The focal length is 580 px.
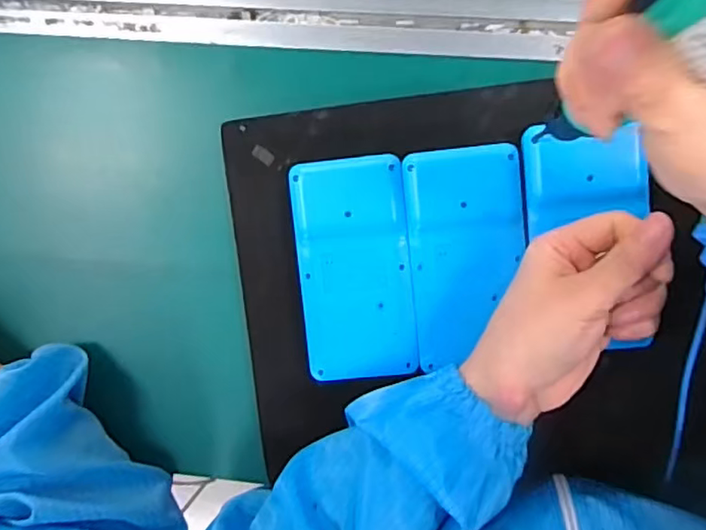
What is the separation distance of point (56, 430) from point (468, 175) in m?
0.31

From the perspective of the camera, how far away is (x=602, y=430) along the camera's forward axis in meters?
0.37

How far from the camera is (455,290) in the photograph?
356 millimetres

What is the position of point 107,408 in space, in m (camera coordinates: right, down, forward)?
(-0.176, 0.102, 0.413)

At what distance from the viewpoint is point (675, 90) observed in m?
0.16

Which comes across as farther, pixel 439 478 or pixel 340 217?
pixel 340 217

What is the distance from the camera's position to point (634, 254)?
27.9cm

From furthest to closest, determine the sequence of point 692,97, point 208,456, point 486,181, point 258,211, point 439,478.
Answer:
point 208,456 → point 258,211 → point 486,181 → point 439,478 → point 692,97

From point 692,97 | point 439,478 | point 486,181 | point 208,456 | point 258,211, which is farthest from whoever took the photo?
point 208,456

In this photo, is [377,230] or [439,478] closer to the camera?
[439,478]

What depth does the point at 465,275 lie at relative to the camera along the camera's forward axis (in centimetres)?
35.4

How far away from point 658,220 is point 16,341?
1.347ft

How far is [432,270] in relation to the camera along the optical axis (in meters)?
0.36

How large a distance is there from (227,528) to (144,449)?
3.76 inches

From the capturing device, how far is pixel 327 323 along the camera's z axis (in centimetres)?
36.5

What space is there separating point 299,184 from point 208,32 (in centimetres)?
12.6

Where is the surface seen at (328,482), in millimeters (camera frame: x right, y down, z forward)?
(-14, 126, 335)

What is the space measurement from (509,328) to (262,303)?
167 millimetres

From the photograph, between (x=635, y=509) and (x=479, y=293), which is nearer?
(x=635, y=509)

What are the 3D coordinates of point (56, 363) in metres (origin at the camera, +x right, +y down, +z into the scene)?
(-0.197, 0.065, 0.385)

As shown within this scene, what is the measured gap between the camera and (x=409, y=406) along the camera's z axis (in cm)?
30.7

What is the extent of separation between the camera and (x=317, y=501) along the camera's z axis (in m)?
0.33

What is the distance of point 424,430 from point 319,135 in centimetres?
19.3
